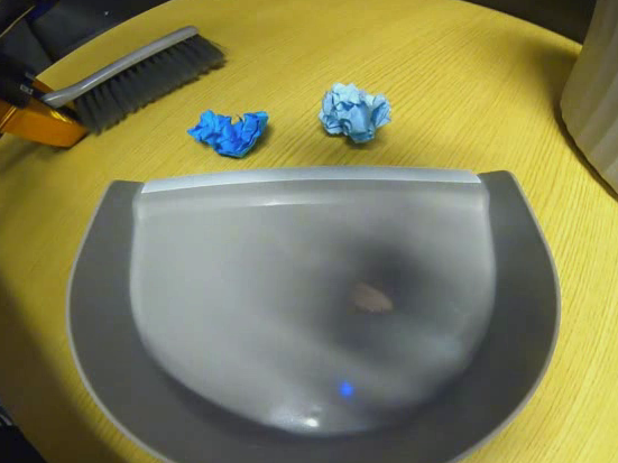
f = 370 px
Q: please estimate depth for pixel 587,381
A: approximately 5.2 inches
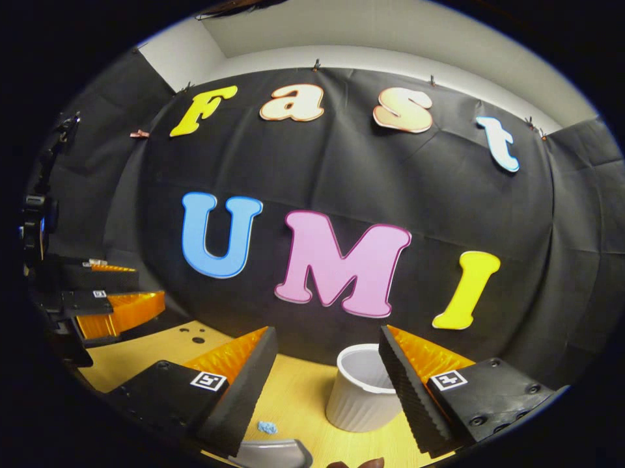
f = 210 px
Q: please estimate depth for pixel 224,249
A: approximately 28.1 inches
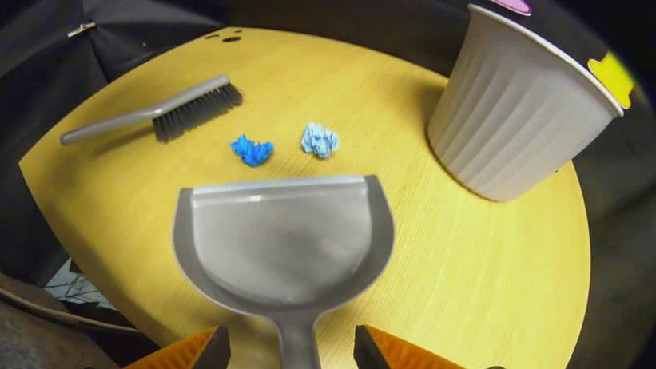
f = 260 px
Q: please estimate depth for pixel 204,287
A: approximately 7.1 inches
